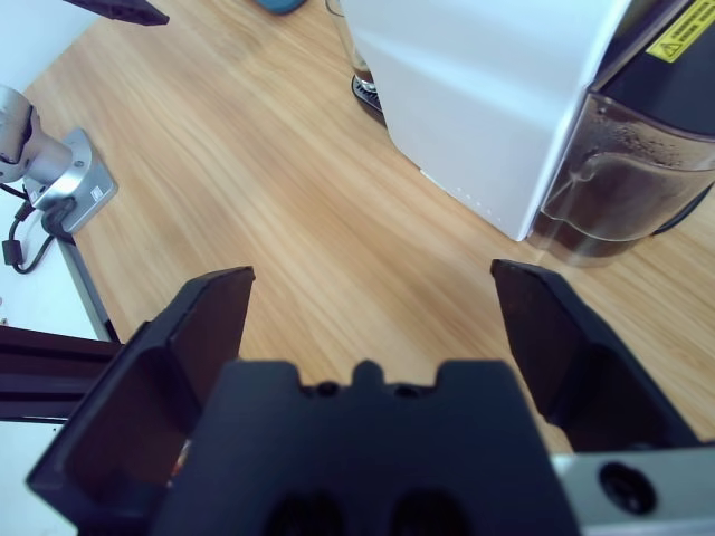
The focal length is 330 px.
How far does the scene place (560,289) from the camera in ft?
0.292

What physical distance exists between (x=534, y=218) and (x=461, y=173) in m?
0.069

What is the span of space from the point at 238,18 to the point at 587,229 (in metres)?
0.583

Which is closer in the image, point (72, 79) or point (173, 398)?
point (173, 398)

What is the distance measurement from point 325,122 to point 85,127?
44.3 centimetres

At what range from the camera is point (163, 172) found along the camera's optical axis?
451 mm

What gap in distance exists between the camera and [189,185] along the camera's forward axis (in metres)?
0.430

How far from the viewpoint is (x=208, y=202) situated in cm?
41.3

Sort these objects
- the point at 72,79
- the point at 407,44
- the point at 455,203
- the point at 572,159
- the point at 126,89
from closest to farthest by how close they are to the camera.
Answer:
the point at 572,159 → the point at 407,44 → the point at 455,203 → the point at 126,89 → the point at 72,79

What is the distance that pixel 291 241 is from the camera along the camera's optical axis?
364 millimetres

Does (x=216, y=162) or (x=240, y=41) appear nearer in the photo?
(x=216, y=162)

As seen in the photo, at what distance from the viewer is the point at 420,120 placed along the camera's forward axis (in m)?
0.269

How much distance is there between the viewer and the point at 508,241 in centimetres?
30.1

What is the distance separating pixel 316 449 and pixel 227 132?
1.599ft

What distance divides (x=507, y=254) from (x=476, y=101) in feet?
0.470

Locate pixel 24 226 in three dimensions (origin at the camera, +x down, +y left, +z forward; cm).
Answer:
(-9.1, 54.2, 50.8)

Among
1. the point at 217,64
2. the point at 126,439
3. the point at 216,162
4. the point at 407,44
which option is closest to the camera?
the point at 126,439

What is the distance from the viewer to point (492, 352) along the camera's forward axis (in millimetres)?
279

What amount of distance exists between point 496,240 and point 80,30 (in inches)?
36.68

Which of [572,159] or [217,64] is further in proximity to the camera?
[217,64]

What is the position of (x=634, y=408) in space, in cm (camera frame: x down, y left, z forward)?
(2.5, -5.3, 6.5)

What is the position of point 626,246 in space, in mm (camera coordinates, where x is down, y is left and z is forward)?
(-27, -184, 234)

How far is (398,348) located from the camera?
0.301 metres
